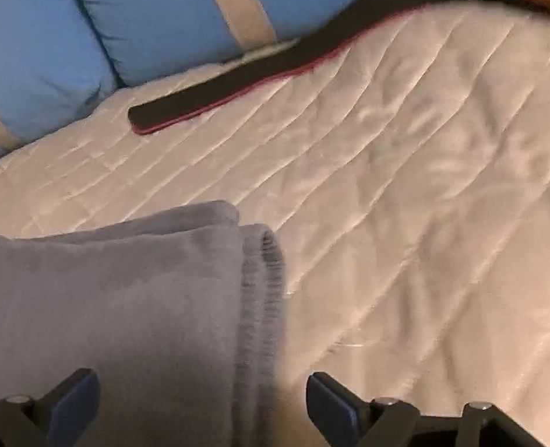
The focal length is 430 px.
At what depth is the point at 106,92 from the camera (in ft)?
1.734

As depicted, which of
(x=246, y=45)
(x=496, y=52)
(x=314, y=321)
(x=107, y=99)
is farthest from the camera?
(x=107, y=99)

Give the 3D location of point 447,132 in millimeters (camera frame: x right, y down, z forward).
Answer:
(120, -64, 279)

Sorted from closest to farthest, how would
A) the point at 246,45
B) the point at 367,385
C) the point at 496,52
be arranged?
the point at 367,385 → the point at 496,52 → the point at 246,45

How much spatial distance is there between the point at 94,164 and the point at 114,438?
33.2 centimetres

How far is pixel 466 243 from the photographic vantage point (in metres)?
0.208

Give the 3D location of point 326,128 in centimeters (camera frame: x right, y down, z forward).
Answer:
(4.2, -7.6, 33.9)

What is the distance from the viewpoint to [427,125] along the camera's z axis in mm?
292

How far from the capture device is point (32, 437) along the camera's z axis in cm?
6.4

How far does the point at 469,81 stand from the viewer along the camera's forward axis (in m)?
0.301

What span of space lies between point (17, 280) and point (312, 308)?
21.2cm

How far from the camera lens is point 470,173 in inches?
9.67

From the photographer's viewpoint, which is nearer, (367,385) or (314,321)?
(367,385)

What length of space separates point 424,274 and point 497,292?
41 millimetres

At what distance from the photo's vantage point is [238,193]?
319 millimetres

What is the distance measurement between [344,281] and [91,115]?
0.438m

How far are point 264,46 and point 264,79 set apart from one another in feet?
0.252

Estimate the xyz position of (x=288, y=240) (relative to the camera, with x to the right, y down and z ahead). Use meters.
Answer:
(0.008, 0.010, 0.267)

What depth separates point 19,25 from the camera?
462mm

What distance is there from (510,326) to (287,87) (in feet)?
0.995

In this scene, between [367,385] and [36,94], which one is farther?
[36,94]

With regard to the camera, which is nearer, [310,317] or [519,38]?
[310,317]

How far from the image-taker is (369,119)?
32.5 cm
